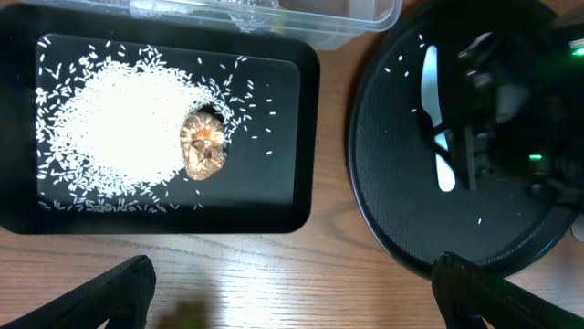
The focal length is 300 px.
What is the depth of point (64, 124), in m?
0.276
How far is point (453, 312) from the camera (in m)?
0.085
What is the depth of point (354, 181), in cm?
33.7
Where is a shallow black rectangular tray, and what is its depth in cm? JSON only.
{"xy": [256, 195], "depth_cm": 32.3}
